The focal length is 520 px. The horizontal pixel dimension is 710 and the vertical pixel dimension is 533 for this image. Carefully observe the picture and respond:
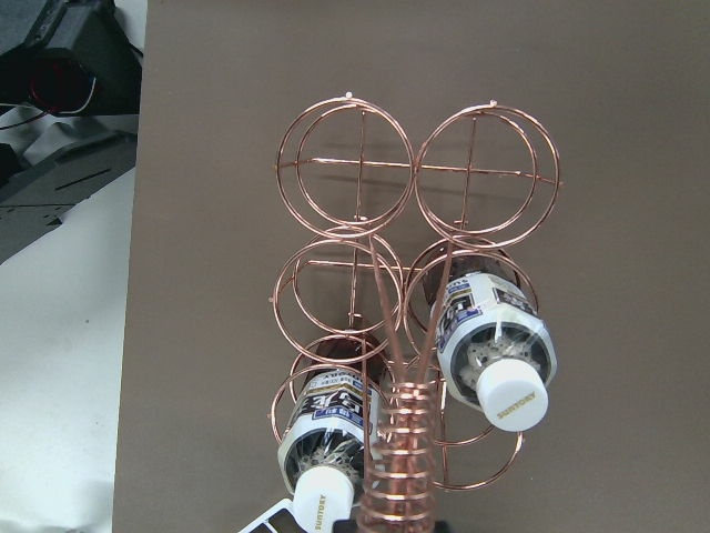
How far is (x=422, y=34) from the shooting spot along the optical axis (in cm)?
43.7

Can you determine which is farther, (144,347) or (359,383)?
(144,347)

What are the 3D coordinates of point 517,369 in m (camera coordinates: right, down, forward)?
(0.083, 0.051, 0.265)

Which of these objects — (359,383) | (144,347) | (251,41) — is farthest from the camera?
(144,347)

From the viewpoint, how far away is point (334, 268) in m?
0.466

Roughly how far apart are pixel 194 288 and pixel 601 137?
0.383 metres

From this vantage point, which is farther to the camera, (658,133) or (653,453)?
(653,453)

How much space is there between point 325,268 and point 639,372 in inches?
11.95

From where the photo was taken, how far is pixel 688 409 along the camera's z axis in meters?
0.477

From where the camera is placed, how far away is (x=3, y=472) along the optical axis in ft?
1.946

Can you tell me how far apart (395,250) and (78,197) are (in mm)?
325

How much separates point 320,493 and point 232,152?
29.8 cm

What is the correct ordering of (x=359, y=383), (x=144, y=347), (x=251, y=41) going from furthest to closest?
(x=144, y=347) > (x=251, y=41) > (x=359, y=383)

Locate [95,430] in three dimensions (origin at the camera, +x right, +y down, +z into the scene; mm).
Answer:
(-295, 183, 585)

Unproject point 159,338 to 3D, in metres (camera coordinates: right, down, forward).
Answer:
(-0.182, 0.063, 0.477)

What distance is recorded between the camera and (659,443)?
48.2cm

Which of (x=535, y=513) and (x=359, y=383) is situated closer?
(x=359, y=383)

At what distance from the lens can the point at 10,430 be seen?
58.8cm

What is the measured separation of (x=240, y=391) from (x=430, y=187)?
0.844 ft

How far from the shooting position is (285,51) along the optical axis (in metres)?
0.441

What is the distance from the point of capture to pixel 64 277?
0.568 meters

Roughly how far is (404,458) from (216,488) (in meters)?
0.335

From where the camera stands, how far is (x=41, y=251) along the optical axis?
0.565 metres
